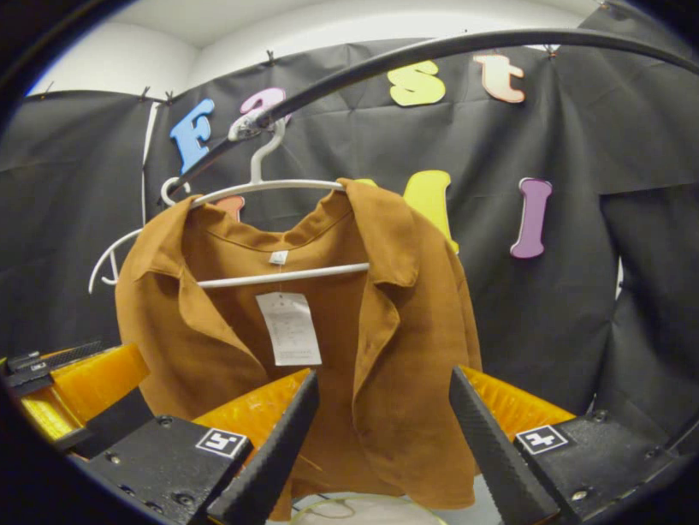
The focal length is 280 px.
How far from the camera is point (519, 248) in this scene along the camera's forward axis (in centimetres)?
75.3

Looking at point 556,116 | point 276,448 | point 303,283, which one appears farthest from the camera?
point 556,116

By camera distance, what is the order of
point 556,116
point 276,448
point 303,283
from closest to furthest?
point 276,448
point 303,283
point 556,116

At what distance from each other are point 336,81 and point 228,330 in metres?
0.253

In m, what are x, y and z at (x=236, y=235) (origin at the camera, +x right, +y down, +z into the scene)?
(-0.121, -0.033, 0.274)

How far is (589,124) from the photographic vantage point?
57.9 centimetres

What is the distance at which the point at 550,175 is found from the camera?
709 millimetres

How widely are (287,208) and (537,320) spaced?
3.131ft

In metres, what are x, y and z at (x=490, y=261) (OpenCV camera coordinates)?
(0.435, -0.004, 0.769)

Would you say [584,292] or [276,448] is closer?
[276,448]

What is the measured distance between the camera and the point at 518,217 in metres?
0.742

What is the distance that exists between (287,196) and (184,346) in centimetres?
68.0

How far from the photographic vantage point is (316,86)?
0.618 feet

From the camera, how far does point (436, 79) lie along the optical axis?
749 millimetres

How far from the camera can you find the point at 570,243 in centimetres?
71.7

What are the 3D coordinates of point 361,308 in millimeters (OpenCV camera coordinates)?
(11, 48, 247)

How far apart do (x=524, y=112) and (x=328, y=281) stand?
1001mm

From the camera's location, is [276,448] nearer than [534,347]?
Yes

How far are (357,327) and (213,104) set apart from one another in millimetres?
1082

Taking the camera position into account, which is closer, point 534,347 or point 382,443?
point 382,443

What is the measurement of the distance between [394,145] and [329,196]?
0.651 m

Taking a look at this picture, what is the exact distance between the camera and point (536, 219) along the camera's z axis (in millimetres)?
731

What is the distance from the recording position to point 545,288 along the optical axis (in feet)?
2.495
